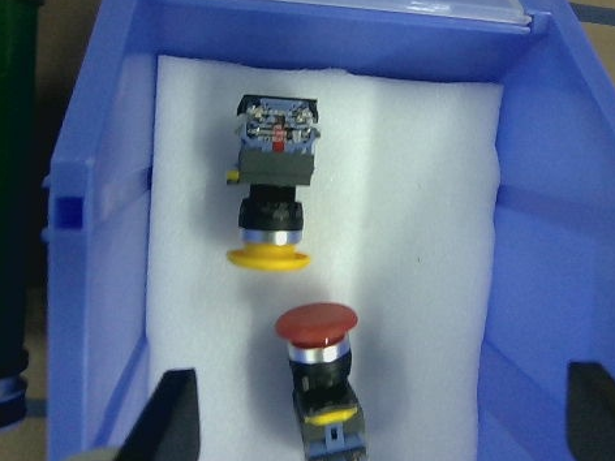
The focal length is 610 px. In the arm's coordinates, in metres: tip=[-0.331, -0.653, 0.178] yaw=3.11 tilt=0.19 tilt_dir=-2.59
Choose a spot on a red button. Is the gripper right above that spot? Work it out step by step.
Red button: at (312, 326)
Going straight down, the gripper lands at: (312, 273)
Gap right in the picture ≈ -0.003 m
Gap up in the picture ≈ -0.018 m
Picture right, in the arm's axes = (cos(yaw), sin(yaw)) = (cos(3.11), sin(3.11)) = (-1.000, 0.032)
Picture up, in the arm's axes = (-sin(yaw), cos(yaw)) = (-0.032, -1.000)
Move = gap right × picture right + gap up × picture up = -0.003 × (-1.000, 0.032) + (-0.018) × (-0.032, -1.000) = (0.004, 0.018) m
Goal = tip + move = (-0.331, -0.653) + (0.004, 0.018) = (-0.327, -0.635) m
Length of the move = √(0.004² + 0.018²) = 0.018 m
Lined up (within 0.02 m)? 0.018 < 0.02, so yes
